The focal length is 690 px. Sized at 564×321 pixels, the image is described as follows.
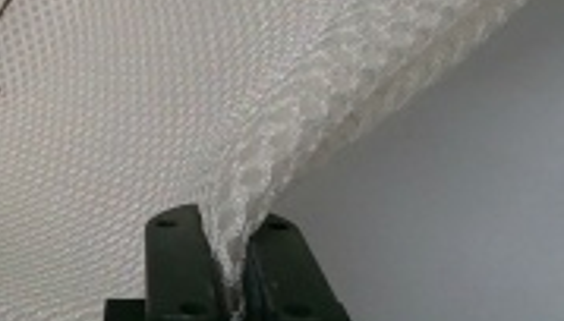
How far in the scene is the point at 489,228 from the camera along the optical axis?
183mm

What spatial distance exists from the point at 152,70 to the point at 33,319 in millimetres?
85

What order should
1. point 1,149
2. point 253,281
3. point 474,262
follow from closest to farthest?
point 253,281 → point 474,262 → point 1,149

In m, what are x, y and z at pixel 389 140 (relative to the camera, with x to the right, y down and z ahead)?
(0.029, -0.005, 0.203)

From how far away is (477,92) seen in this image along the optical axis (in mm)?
212

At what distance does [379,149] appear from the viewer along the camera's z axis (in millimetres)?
201

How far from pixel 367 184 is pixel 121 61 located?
0.09 metres

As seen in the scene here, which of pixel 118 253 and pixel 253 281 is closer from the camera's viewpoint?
pixel 253 281

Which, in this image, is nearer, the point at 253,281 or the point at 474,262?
the point at 253,281

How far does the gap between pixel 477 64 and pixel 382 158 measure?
45 millimetres

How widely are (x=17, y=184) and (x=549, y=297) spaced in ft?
0.49

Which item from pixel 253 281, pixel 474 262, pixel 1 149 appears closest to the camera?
pixel 253 281

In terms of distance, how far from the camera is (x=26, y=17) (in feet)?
0.76

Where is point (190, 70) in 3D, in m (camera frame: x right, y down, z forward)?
(-0.028, -0.027, 0.207)

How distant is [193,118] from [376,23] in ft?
0.31

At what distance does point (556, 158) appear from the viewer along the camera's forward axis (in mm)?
195

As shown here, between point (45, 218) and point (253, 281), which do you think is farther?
point (45, 218)

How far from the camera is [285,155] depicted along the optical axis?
0.331 ft

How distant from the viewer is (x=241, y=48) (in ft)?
0.67

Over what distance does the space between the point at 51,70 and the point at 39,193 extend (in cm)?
4.8

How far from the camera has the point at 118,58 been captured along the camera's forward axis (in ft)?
0.72

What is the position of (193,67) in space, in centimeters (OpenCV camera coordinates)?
(-2.7, -2.8, 20.7)

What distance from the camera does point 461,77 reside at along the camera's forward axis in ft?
0.71
